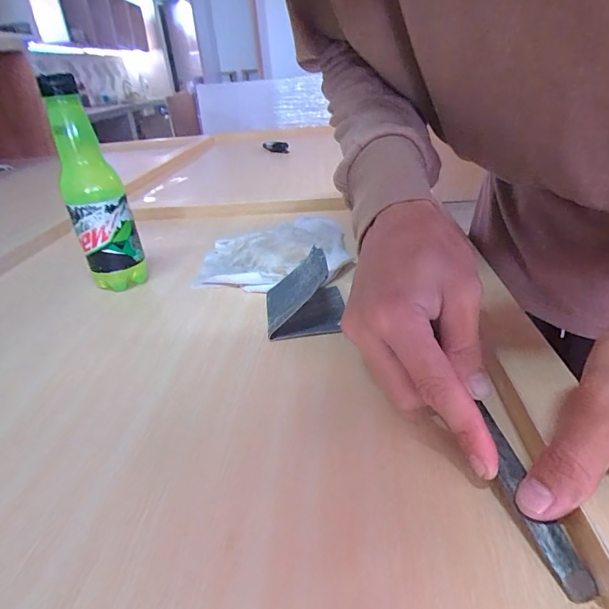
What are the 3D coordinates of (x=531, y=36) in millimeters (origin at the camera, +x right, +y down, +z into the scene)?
(111, -130, 196)

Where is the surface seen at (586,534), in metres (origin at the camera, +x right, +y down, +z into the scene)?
(0.118, 0.096, 0.169)

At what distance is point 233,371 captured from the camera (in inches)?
11.75

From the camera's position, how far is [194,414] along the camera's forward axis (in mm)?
264

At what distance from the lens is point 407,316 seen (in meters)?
0.216

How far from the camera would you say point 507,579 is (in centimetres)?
16.9

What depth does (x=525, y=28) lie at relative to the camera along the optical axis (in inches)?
7.69

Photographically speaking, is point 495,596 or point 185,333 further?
point 185,333

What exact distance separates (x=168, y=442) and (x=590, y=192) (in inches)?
11.62

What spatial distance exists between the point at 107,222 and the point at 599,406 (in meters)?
0.404

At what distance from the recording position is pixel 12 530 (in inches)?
7.98

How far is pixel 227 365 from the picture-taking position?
1.001 feet

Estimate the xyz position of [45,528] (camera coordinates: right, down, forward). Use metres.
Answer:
(-0.130, 0.113, 0.202)

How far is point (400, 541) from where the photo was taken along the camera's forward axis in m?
0.184

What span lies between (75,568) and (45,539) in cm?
2.6

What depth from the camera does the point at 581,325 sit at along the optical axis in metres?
0.357

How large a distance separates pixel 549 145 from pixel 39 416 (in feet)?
1.205

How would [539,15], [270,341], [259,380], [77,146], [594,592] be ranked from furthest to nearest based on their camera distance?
[77,146], [270,341], [259,380], [539,15], [594,592]

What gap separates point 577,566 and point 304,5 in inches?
15.35

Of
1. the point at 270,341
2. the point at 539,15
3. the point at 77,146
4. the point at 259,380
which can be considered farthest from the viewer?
the point at 77,146

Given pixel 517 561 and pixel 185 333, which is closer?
pixel 517 561
